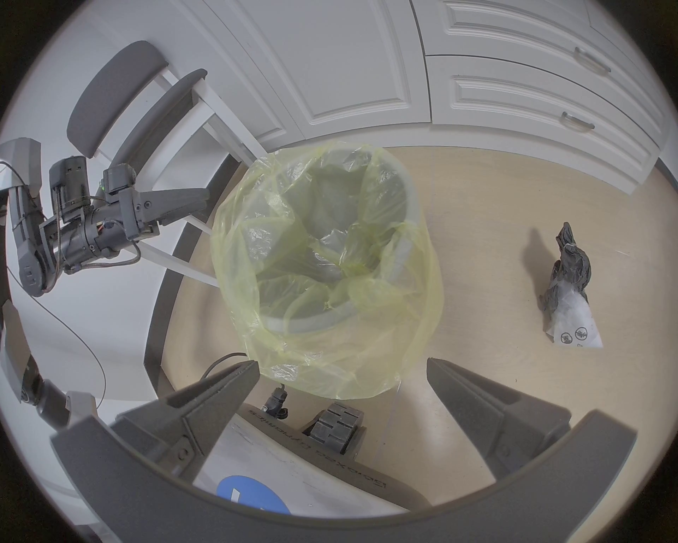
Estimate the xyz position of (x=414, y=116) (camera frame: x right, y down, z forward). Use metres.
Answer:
(0.197, -0.407, 0.369)

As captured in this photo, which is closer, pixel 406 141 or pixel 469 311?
pixel 469 311

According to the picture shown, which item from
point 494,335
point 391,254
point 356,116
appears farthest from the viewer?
point 356,116

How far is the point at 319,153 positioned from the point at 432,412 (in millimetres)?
440

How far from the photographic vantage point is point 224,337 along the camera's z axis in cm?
49.2

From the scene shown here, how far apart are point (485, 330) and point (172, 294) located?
1.15 metres

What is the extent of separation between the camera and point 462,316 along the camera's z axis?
29.3 centimetres

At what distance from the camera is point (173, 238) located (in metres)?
0.68

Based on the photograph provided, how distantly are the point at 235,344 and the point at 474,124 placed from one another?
2.906 feet

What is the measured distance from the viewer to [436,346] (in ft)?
0.97

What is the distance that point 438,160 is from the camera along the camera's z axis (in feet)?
1.39

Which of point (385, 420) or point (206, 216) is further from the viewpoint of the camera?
point (206, 216)

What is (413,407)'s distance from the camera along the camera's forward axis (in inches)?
10.56

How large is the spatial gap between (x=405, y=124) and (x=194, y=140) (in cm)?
95.1

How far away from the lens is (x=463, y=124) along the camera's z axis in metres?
0.33

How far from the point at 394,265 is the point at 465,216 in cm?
34.9

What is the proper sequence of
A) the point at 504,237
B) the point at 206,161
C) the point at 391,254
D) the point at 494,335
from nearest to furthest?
the point at 391,254 < the point at 494,335 < the point at 504,237 < the point at 206,161

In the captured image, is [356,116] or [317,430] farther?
[356,116]

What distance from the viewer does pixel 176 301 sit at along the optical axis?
0.70 metres

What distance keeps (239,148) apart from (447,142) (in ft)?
2.35

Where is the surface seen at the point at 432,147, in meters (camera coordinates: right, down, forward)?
(0.278, -0.369, 0.444)

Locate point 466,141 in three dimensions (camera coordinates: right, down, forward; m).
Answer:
(0.358, -0.366, 0.382)

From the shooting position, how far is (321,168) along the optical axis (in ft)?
0.68
